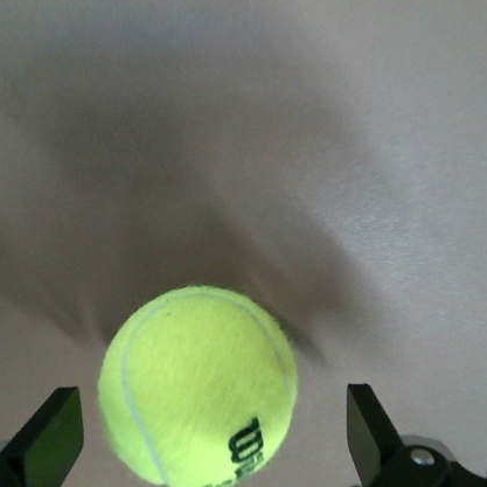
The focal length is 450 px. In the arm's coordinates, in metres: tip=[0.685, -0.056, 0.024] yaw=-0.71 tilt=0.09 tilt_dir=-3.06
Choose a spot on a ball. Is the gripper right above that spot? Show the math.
Ball: pixel (197, 389)
Where the gripper would land: (214, 402)
Error right in the picture ~ 0.001 m
Error up in the picture ~ 0.027 m
Picture right, in the arm's axes = (cos(yaw), sin(yaw)) = (cos(-0.71), sin(-0.71)) = (0.758, -0.652)
Picture up, in the arm's axes = (-sin(yaw), cos(yaw)) = (0.652, 0.758)
Move = error right * picture right + error up * picture up = 0.001 * (0.758, -0.652) + 0.027 * (0.652, 0.758) = (0.018, 0.020) m
Goal = tip + move = (0.685, -0.056) + (0.018, 0.020) = (0.703, -0.036) m
Distance to move = sqrt(0.018**2 + 0.020**2) = 0.027 m
Lined up (within 0.02 m)? 0.027 >= 0.02, so no
